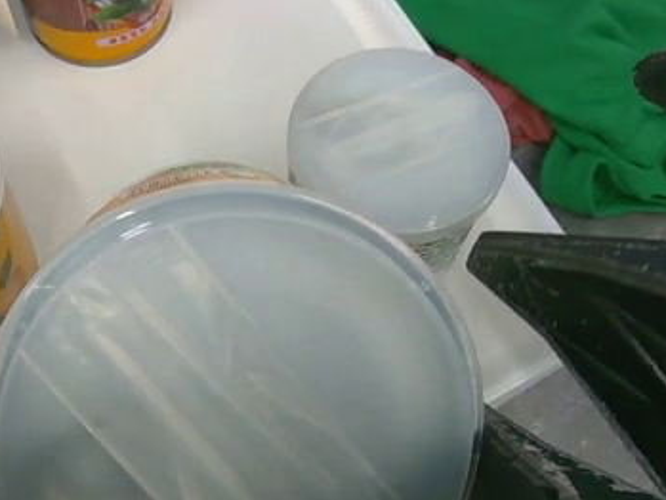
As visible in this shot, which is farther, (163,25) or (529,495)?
(163,25)

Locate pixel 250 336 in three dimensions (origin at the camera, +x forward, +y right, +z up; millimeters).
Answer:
(103, -12, -12)

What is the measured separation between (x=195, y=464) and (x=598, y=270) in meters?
0.099

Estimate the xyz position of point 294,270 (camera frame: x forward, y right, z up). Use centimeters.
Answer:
(10.4, -0.5, -0.3)

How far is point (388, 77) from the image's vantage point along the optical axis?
0.776 ft

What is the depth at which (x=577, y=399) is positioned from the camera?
606 mm

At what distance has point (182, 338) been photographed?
0.331ft

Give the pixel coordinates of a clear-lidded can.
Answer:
(229, 399)

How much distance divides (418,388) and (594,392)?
0.284ft

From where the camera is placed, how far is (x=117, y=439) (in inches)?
4.00

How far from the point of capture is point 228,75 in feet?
1.034

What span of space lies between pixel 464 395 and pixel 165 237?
0.164ft

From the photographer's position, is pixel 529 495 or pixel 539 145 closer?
pixel 529 495

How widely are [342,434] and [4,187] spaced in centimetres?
15.4

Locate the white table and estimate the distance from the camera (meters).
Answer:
[220,56], 0.319 meters

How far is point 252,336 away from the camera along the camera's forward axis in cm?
10.3

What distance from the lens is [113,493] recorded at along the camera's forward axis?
10.3 centimetres

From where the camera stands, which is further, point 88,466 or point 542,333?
point 542,333

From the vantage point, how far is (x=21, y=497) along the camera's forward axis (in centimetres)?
10.2
